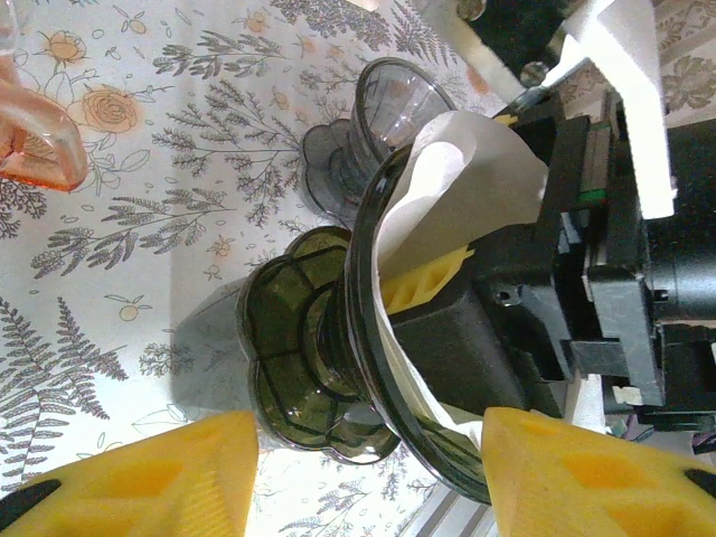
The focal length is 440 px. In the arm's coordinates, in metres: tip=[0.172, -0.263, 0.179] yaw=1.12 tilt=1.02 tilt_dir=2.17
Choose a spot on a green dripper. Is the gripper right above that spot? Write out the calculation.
Green dripper: pixel (297, 341)
Where the gripper would land: (370, 428)
Error right in the picture: about 0.017 m (measured in the arm's xy plane; from this camera angle, the point appears left of the landing spot)
Error up in the picture: about 0.033 m
Picture right, in the arm's axes = (cos(yaw), sin(yaw)) = (cos(1.12), sin(1.12)) = (0.436, 0.900)
Picture up, in the arm's axes = (-sin(yaw), cos(yaw)) = (-0.900, 0.436)
Move = error right * picture right + error up * picture up = 0.017 * (0.436, 0.900) + 0.033 * (-0.900, 0.436) = (-0.022, 0.030) m
Target = tip + move = (0.172, -0.263) + (-0.022, 0.030) = (0.150, -0.233) m
Distance to move = sqrt((-0.022)^2 + 0.030^2) = 0.037 m
Lined up (within 0.02 m)? 0.037 >= 0.02, so no
